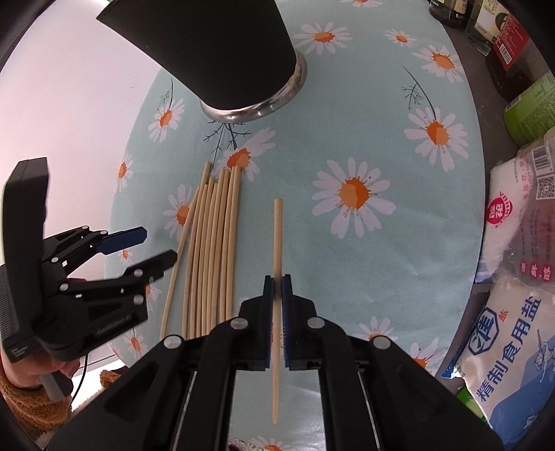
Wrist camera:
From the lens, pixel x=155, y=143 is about 214 mm away.
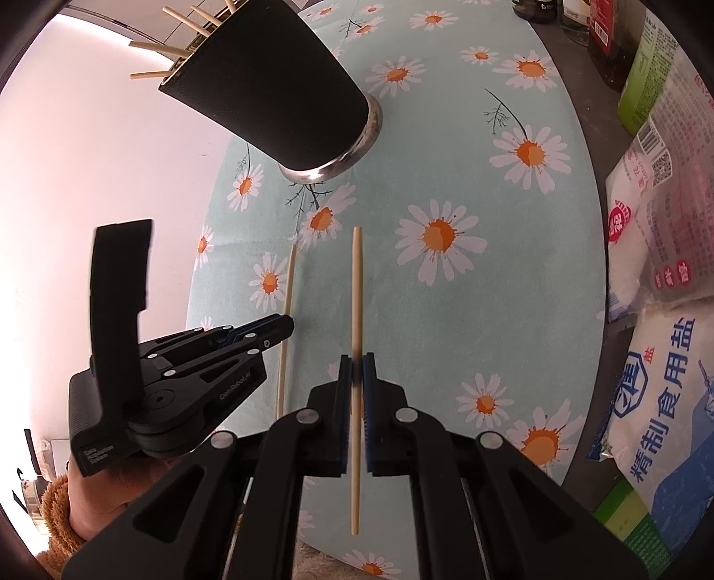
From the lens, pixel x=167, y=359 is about 147 mm away.
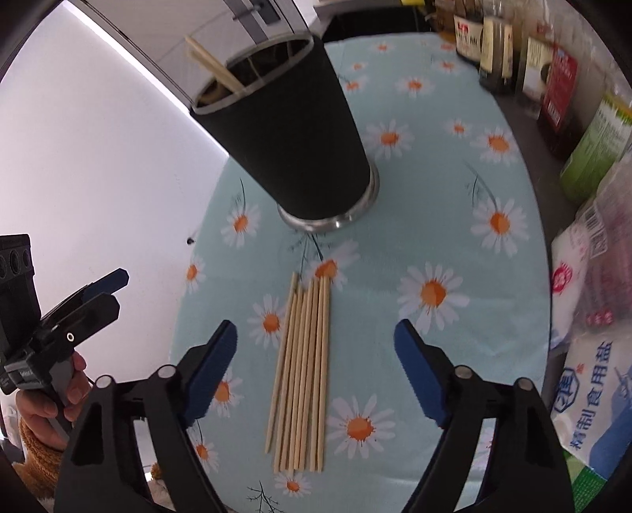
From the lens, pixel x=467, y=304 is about 172 mm away.
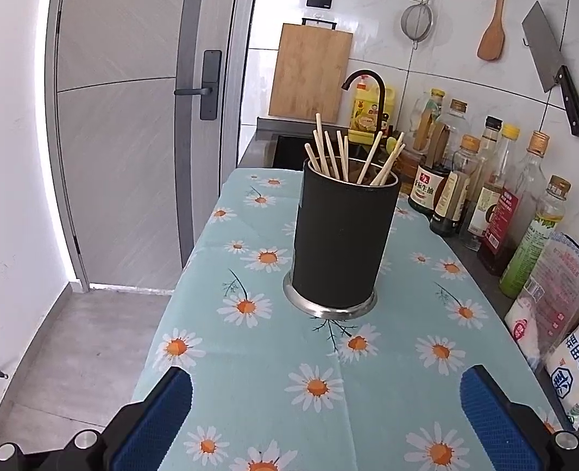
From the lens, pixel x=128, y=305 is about 1568 mm away.
